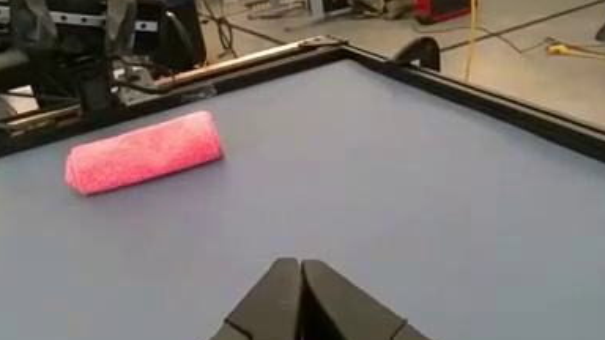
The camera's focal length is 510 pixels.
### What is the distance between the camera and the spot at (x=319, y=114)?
63.8 centimetres.

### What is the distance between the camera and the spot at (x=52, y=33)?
51.8 centimetres.

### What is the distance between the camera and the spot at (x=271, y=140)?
58.0 centimetres.

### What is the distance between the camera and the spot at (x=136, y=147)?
51.6 centimetres.

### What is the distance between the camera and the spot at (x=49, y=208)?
49.9 centimetres.

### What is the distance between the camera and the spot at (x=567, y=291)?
30.9 centimetres.

